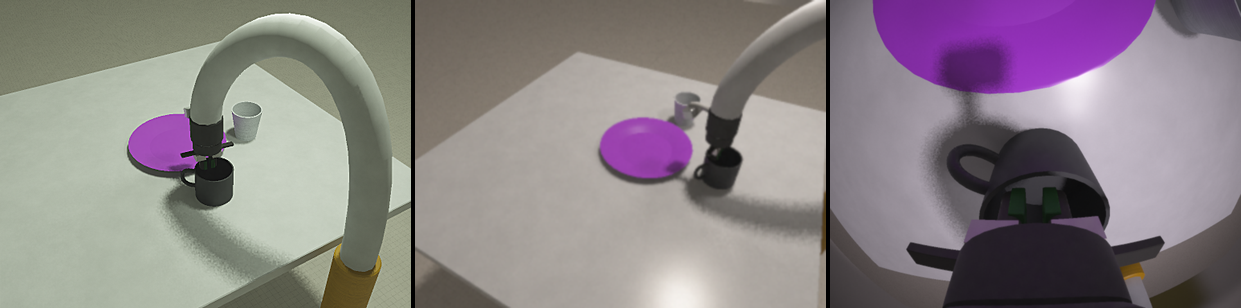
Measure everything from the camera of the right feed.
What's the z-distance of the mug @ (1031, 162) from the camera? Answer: ~108 millimeters
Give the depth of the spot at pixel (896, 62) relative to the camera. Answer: ~130 millimeters
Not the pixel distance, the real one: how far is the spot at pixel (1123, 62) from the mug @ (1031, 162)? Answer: ~124 millimeters
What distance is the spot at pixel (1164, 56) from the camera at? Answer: ~134 millimeters
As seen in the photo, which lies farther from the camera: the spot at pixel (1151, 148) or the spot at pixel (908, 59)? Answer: The spot at pixel (1151, 148)
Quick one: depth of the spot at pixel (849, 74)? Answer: ~125 millimeters
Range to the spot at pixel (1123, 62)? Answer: ~139 millimeters
